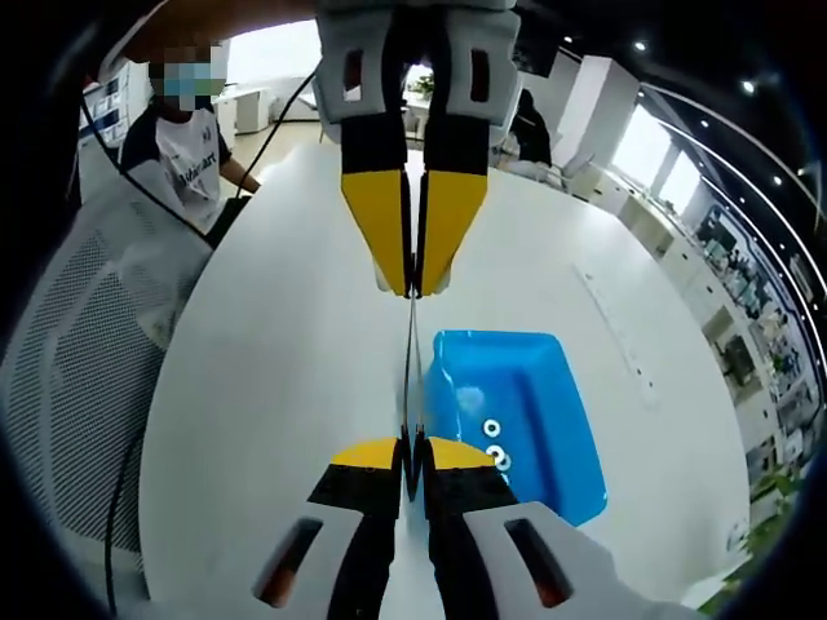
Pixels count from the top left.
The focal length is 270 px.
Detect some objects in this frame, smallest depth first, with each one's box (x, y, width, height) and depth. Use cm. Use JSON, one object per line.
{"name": "metal washer", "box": [482, 418, 19, 20], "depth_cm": 21.7}
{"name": "blue plastic tray", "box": [425, 331, 182, 195], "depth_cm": 24.2}
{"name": "gray mesh chair", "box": [549, 152, 45, 43], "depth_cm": 186.8}
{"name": "green plant", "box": [411, 72, 23, 26], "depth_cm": 228.7}
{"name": "white cabinet", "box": [589, 174, 40, 42], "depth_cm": 239.9}

